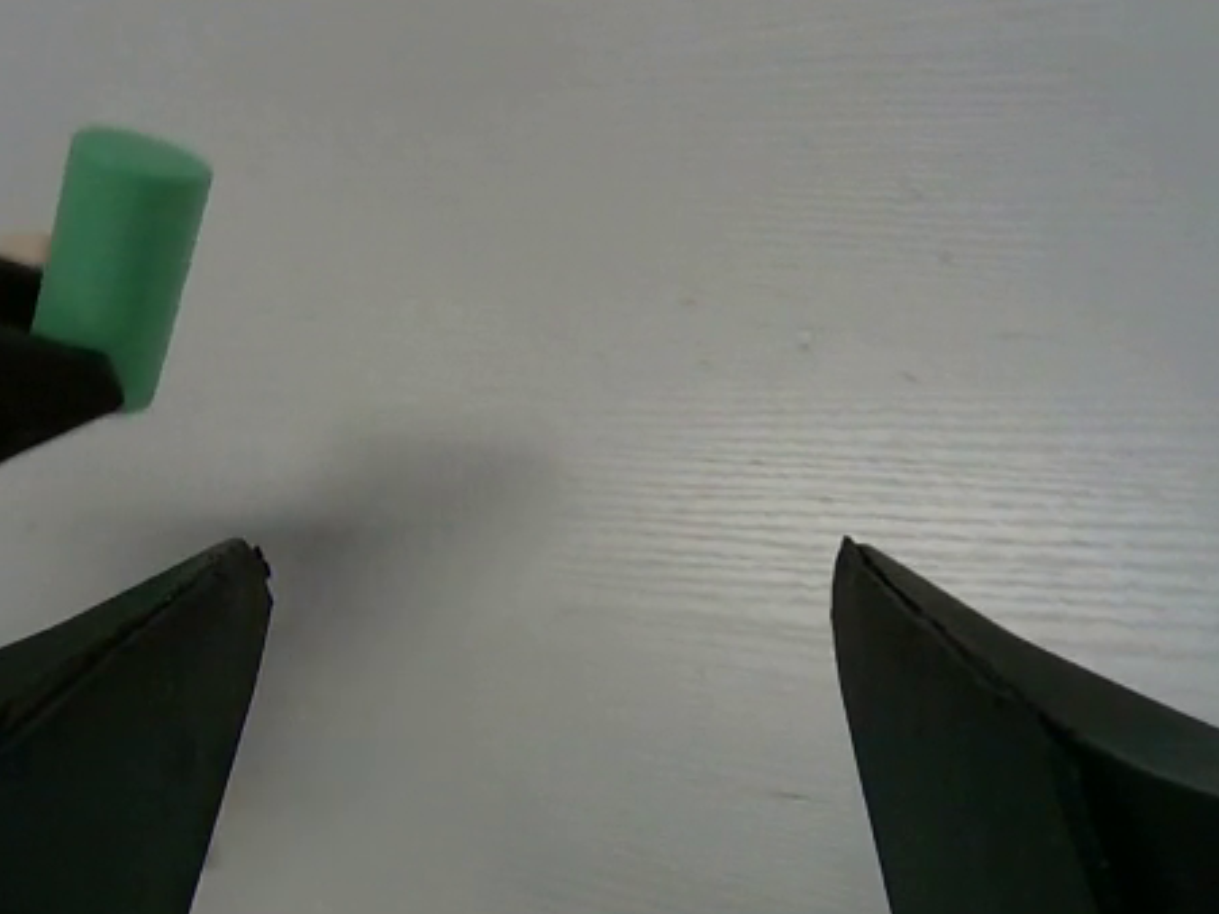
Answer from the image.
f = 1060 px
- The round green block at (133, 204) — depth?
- 225 mm.
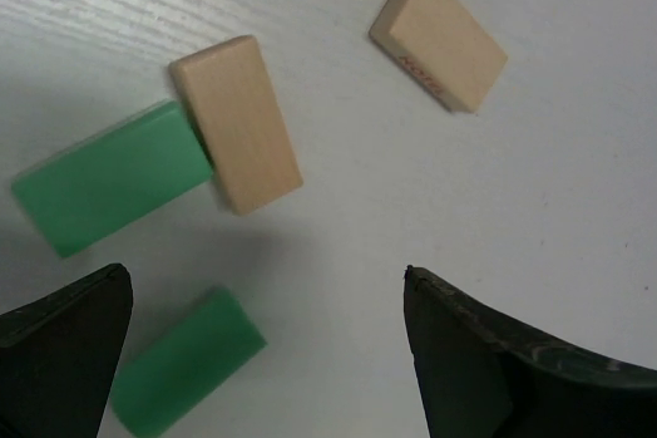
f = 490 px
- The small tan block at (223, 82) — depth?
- 169 mm.
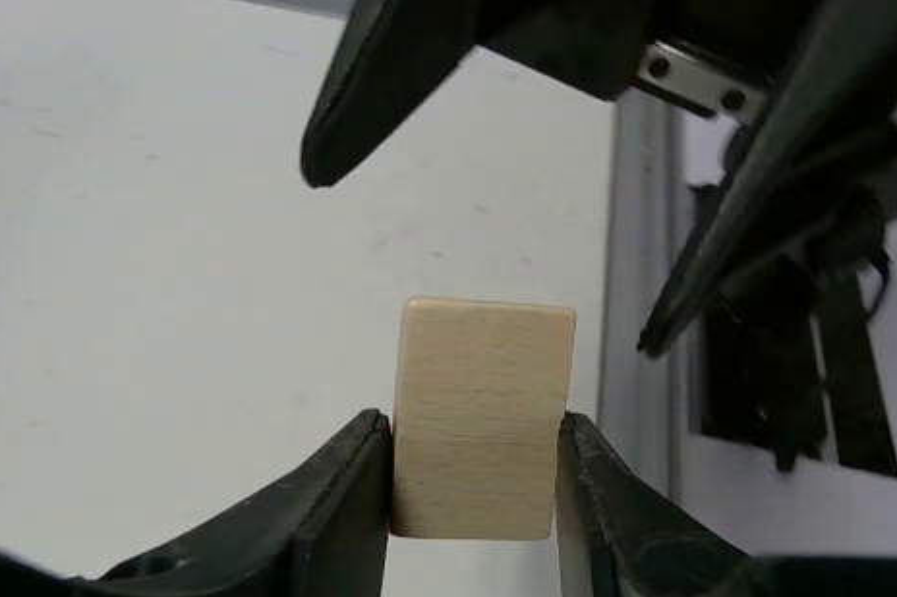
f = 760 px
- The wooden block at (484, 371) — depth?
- 133 mm.
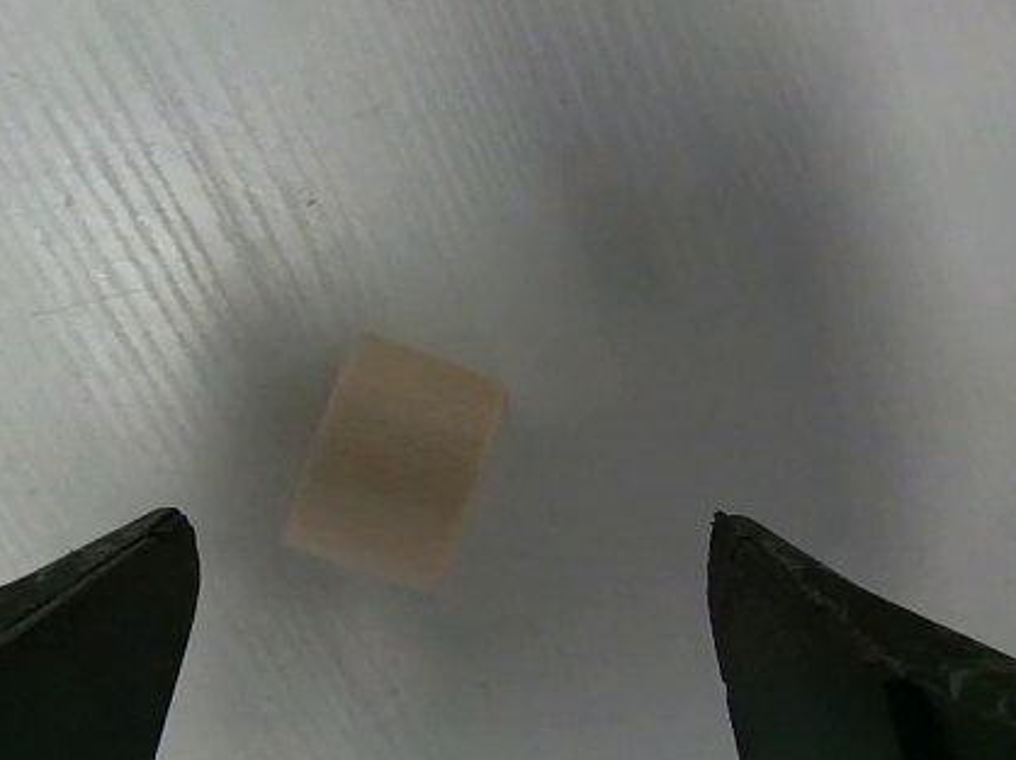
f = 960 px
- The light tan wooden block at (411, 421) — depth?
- 170 mm.
